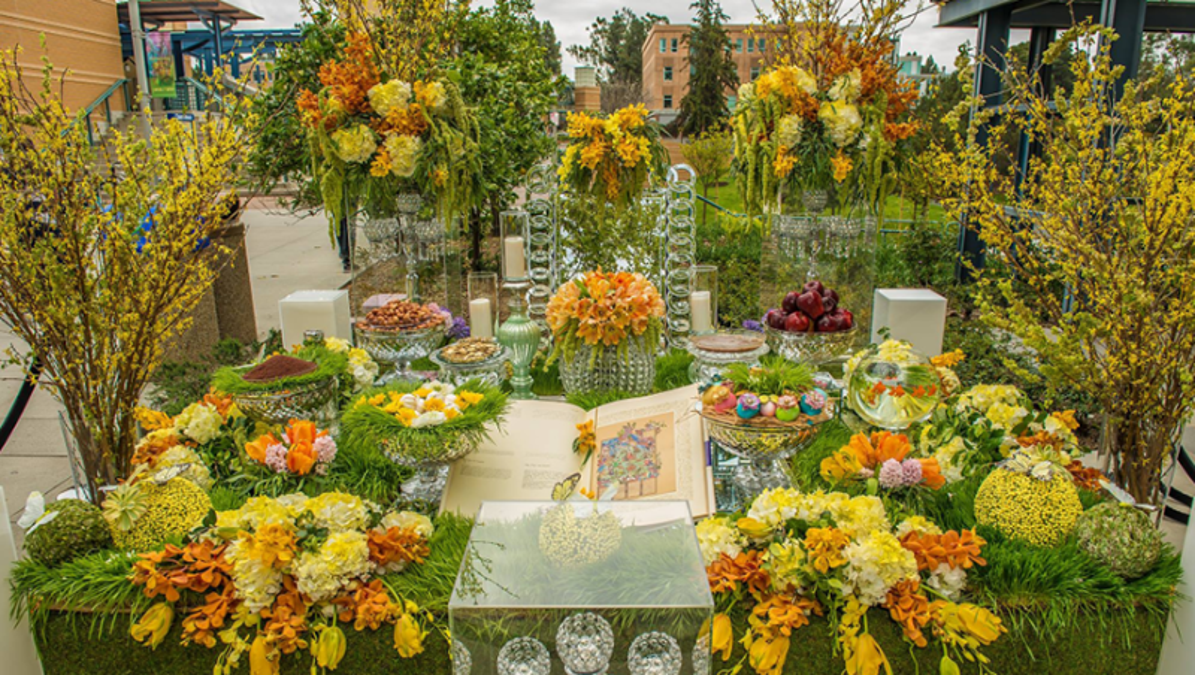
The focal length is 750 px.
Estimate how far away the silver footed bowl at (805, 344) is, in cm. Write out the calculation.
Edges: (767, 342), (854, 341)
Physical span: about 34.8 cm
Span in pixels = sqrt((854 - 767)^2 + (342 - 341)^2) = 87 px
Distance = focal length * physical span / span in pixels = 750 * 34.8 / 87 = 300.0 cm
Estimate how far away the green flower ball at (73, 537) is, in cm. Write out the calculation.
Edges: (23, 547), (105, 519)
Physical span: about 20.1 cm
Span in pixels = sqrt((105 - 23)^2 + (547 - 519)^2) = 87 px
Distance = focal length * physical span / span in pixels = 750 * 20.1 / 87 = 173.3 cm
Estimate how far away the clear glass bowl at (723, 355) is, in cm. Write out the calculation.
Edges: (693, 359), (768, 351)
Physical span: about 27.3 cm
Span in pixels = sqrt((768 - 693)^2 + (359 - 351)^2) = 75 px
Distance = focal length * physical span / span in pixels = 750 * 27.3 / 75 = 273.0 cm
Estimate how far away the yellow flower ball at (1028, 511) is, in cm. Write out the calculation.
Edges: (973, 499), (1082, 512)
Physical span: about 25.2 cm
Span in pixels = sqrt((1082 - 973)^2 + (512 - 499)^2) = 110 px
Distance = focal length * physical span / span in pixels = 750 * 25.2 / 110 = 171.8 cm
